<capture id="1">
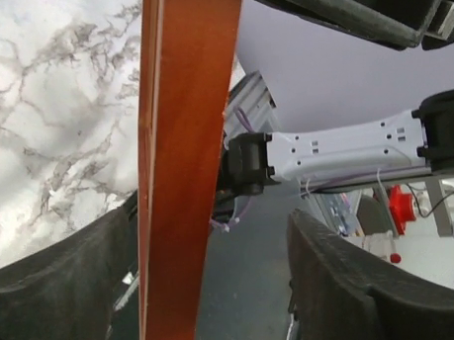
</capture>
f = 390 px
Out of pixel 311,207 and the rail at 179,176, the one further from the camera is pixel 311,207.
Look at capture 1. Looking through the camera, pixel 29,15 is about 17.5 in away.
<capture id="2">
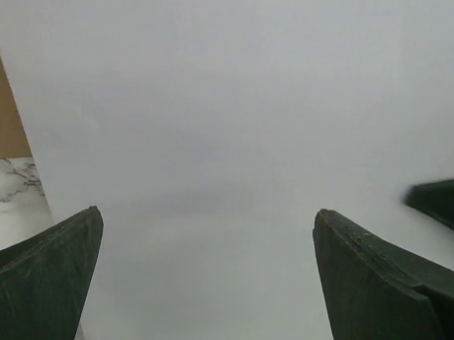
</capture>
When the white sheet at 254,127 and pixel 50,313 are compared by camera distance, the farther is the white sheet at 254,127.
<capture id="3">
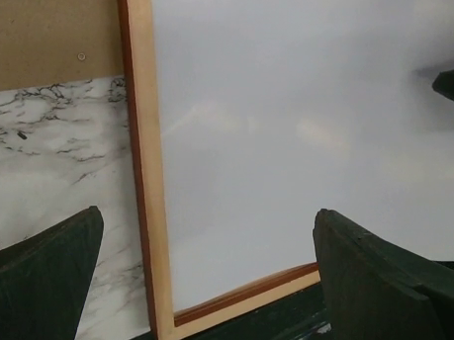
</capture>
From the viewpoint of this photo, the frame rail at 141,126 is 9.5 in away.
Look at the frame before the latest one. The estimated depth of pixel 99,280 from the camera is 11.6 in.
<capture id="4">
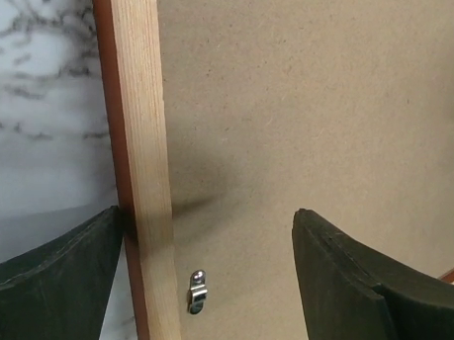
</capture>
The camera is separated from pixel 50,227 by 5.5 in.
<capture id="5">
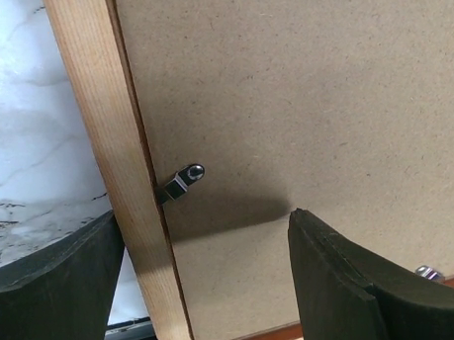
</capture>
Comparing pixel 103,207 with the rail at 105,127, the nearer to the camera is the rail at 105,127.
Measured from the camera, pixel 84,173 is 5.4 in away.
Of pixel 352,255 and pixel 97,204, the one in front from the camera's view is pixel 352,255.
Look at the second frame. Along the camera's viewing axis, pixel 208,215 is 10.3 in out.
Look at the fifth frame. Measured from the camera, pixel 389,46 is 5.4 in away.
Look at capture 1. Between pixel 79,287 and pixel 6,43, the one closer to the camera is pixel 79,287.
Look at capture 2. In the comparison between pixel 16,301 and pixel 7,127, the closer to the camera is pixel 16,301.
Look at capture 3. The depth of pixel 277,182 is 13.4 in.
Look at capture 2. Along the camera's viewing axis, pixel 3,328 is 3.2 in out.
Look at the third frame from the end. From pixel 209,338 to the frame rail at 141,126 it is 8.6 in.
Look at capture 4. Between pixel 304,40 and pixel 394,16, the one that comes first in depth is pixel 304,40.
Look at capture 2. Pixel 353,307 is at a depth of 4.1 in.
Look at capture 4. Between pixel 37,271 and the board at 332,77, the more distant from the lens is the board at 332,77.
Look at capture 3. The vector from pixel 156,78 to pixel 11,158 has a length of 3.9 in.
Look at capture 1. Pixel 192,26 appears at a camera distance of 3.7 in.
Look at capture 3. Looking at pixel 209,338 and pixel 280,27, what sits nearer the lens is pixel 280,27.
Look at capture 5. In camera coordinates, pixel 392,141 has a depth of 6.2 in.
